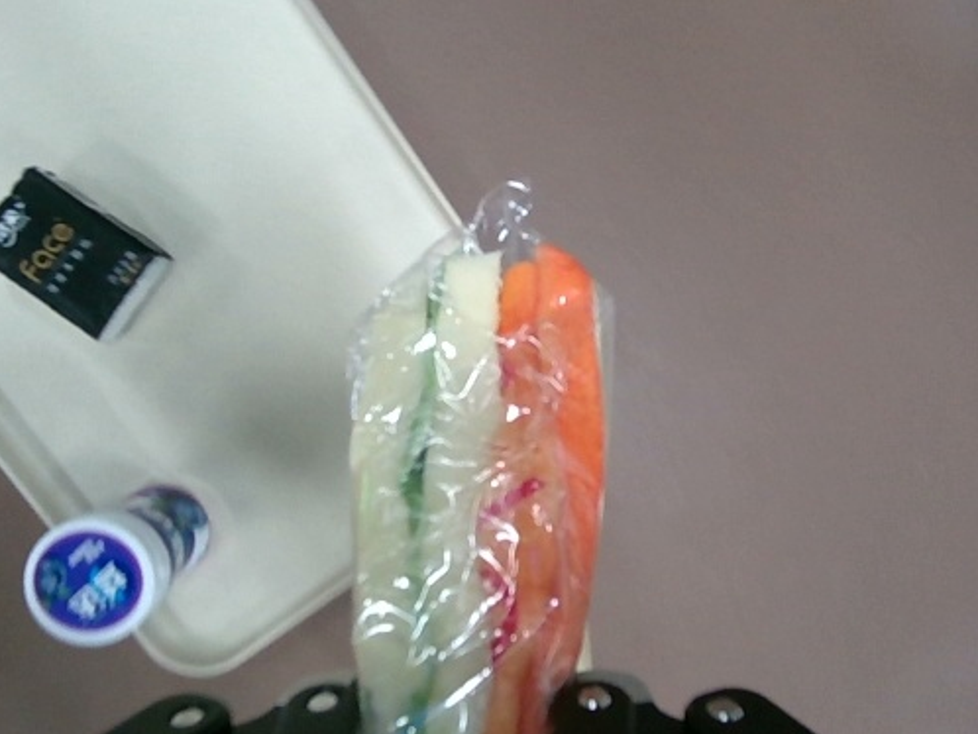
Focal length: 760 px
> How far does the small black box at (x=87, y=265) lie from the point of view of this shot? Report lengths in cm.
About 36.6 centimeters.
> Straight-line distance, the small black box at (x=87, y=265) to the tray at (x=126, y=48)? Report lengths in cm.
About 12.0 centimeters.
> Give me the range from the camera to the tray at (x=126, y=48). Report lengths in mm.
About 390 millimeters.
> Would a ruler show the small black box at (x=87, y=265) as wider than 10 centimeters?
No.
